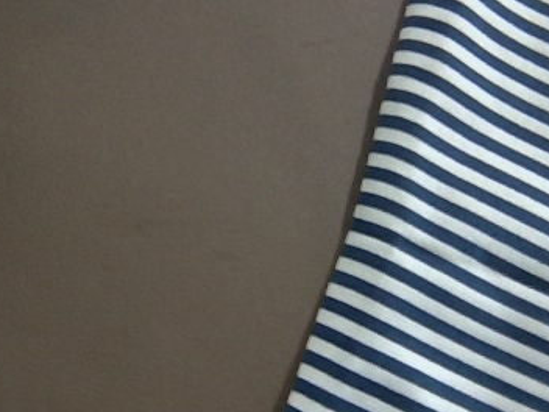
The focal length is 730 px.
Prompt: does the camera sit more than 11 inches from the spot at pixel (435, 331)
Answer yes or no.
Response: no

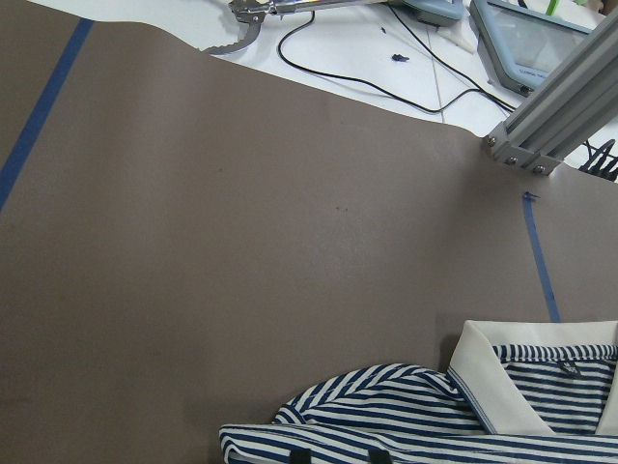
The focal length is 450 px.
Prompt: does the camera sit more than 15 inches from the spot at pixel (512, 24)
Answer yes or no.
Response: yes

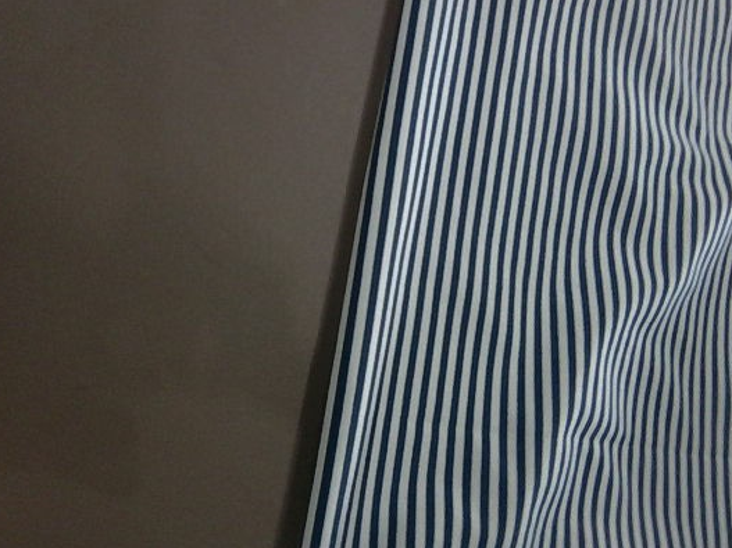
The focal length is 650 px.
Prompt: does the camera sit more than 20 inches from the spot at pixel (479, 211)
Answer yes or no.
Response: no

